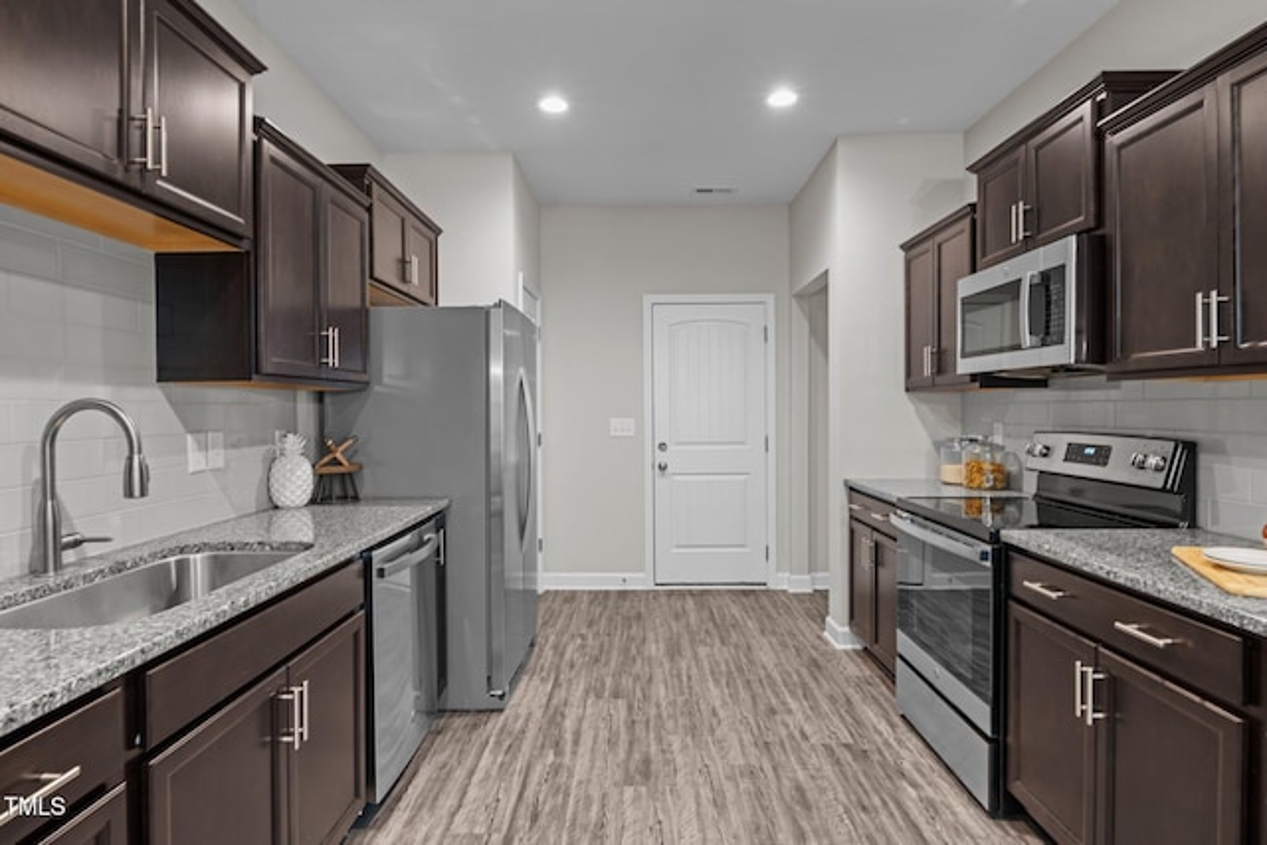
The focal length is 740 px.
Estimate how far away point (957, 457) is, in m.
3.707
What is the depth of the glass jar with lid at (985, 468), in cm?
348.8
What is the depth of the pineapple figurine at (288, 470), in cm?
287.0
